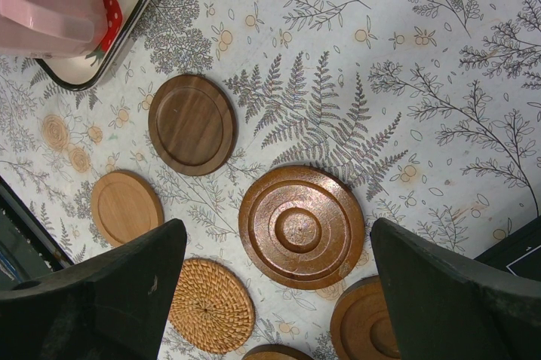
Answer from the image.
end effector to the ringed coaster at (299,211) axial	7.8 cm
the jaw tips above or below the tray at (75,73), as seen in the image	below
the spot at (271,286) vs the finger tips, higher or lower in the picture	lower
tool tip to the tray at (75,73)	28.1 cm
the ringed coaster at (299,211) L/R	right
